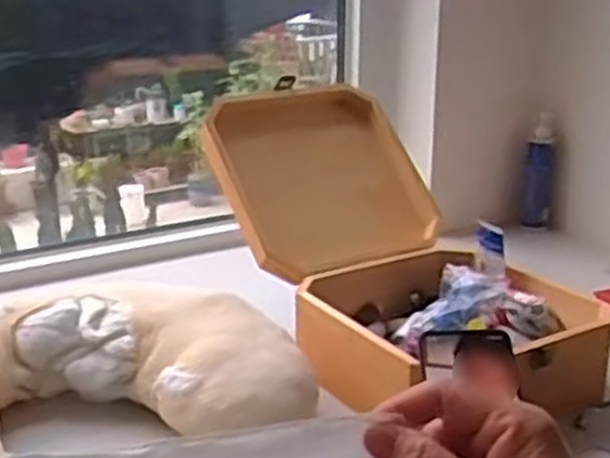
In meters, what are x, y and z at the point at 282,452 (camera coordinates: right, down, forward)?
(-0.010, 0.099, 0.373)

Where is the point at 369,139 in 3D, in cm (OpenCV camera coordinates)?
(8.0, -11.2, 106.1)

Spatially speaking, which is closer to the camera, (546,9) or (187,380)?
(187,380)

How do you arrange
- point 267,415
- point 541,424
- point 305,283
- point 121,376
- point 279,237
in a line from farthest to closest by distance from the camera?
point 279,237, point 305,283, point 121,376, point 267,415, point 541,424

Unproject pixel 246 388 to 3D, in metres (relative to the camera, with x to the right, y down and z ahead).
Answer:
(-0.049, 0.131, 0.689)

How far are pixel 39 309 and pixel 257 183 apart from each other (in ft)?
1.140

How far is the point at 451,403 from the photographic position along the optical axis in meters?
0.380

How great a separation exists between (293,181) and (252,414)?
0.428 metres

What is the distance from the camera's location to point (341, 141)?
1065mm

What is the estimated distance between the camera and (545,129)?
1270 millimetres

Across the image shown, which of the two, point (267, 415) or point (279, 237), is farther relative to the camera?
point (279, 237)

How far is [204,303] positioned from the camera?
0.826 metres

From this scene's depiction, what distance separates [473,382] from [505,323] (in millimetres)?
192

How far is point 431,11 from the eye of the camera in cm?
120.2

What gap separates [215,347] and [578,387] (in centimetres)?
35.2

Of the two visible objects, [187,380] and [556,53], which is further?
[556,53]

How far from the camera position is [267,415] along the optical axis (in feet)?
2.261

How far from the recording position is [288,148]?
3.475 ft

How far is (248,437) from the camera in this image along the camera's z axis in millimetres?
370

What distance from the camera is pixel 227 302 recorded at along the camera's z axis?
2.689ft

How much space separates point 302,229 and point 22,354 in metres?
0.395

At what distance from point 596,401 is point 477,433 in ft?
1.596

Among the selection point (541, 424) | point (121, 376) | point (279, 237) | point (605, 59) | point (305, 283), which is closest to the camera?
point (541, 424)
